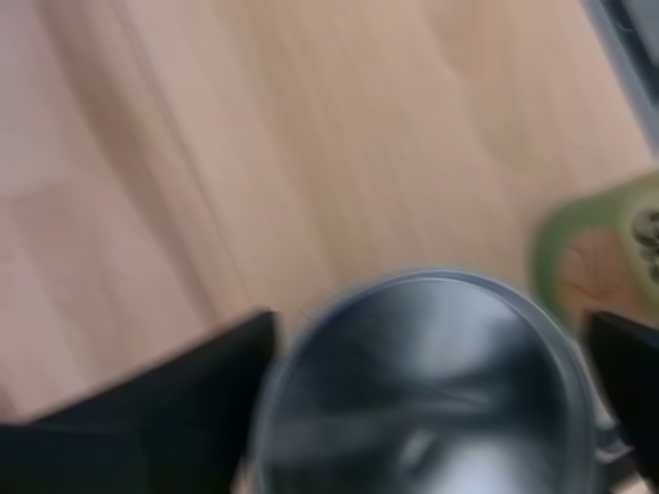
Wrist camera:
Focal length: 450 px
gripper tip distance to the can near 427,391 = 0.9 inches
